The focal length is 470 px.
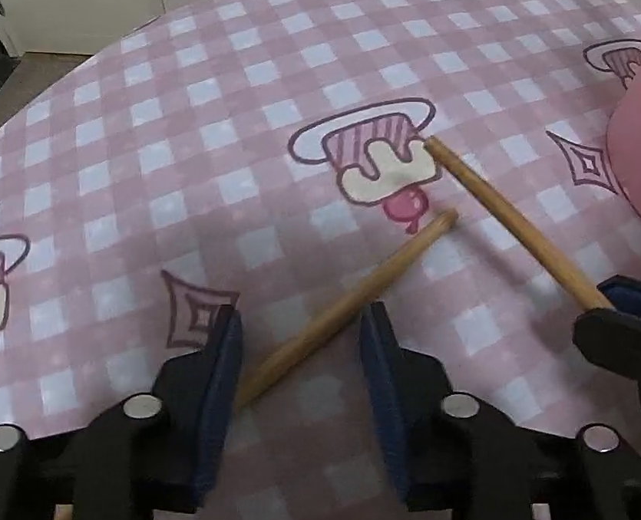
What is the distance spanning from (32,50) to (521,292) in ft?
5.30

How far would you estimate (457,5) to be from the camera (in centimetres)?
19.3

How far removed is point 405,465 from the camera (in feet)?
0.24

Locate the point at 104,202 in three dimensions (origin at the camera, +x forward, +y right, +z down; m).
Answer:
(0.149, -0.073, -0.018)

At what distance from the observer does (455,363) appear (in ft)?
0.41

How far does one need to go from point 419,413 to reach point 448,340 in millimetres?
46

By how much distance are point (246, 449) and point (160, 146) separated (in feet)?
0.35

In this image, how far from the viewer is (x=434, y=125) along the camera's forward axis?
0.16m

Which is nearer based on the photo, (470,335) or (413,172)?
(470,335)

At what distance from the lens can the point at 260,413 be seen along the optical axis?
120mm

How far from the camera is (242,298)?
13.4 centimetres

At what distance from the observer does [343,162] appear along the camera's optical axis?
15.4 cm

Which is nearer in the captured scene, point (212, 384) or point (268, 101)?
point (212, 384)

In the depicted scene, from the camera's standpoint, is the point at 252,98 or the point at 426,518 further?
the point at 252,98

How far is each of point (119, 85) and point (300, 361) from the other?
5.28 inches

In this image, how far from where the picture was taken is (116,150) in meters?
0.16

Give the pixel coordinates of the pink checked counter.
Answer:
[144,186]

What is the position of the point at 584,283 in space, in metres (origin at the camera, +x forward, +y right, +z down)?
(0.103, 0.064, 0.007)
